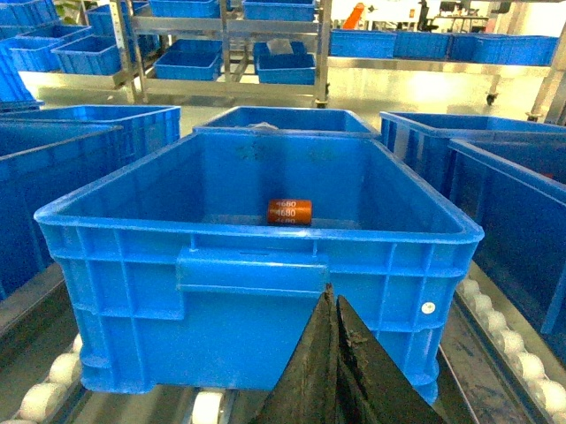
please estimate depth for the blue crate seen at (x=257, y=266)
Use a full sentence. -> Relative to the camera, the blue crate seen at (x=257, y=266) sits at a depth of 23.6 cm.
Depth of point (x=253, y=117) from the viewer? Tell me briefly. -> Looking through the camera, point (x=253, y=117) is about 104.8 cm away.
I'd like the distance from the camera to point (x=326, y=290). Tell me briefly. -> The distance from the camera to point (x=326, y=290) is 11.3 cm.
Need to know the nearer one: point (x=302, y=165) or point (x=523, y=353). Use a full sentence. -> Comparing how far point (x=302, y=165) and point (x=523, y=353) are from the camera, the nearer is point (x=523, y=353).
how far apart the blue crate seen at (x=257, y=266) and point (x=23, y=278)
Use a full sentence. -> Point (x=23, y=278) lies at a distance from the blue crate seen at (x=257, y=266) of about 36.7 cm.
